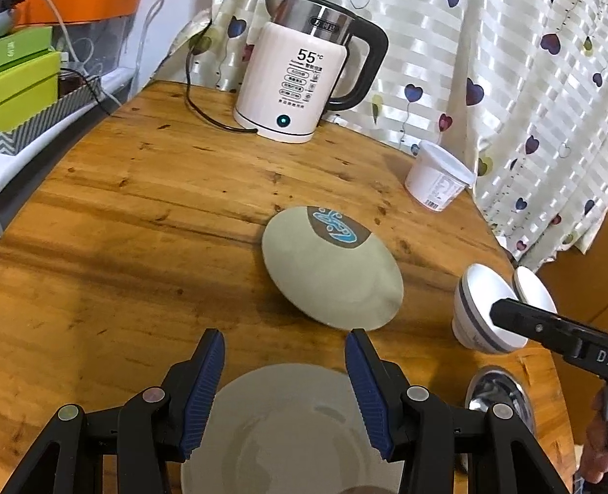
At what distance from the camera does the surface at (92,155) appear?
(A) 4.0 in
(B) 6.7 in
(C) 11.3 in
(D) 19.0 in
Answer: (C)
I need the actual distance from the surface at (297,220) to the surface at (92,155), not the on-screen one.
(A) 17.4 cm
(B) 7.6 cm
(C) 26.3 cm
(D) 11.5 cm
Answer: (C)
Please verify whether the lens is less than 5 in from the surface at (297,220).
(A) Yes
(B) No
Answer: (B)
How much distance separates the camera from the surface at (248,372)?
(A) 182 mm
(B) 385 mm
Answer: (A)
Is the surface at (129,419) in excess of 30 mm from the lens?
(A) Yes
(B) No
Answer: (A)
